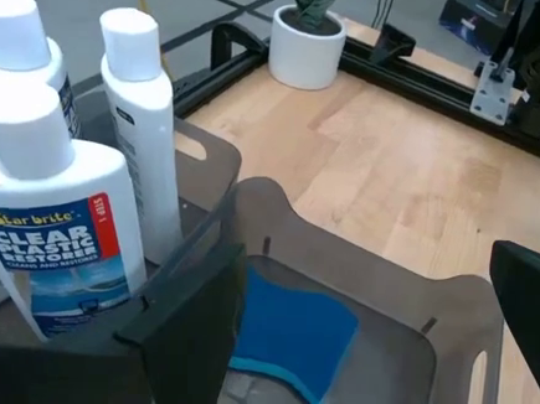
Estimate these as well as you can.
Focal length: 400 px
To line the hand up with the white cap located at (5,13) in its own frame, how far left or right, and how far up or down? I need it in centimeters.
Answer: Left: 16 cm and up: 7 cm
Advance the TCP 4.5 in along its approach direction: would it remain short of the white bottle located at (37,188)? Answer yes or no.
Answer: No
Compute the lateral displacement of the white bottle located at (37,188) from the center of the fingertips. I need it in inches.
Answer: Left: 5 in
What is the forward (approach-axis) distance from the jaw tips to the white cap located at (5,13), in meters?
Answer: Around 0.10 m
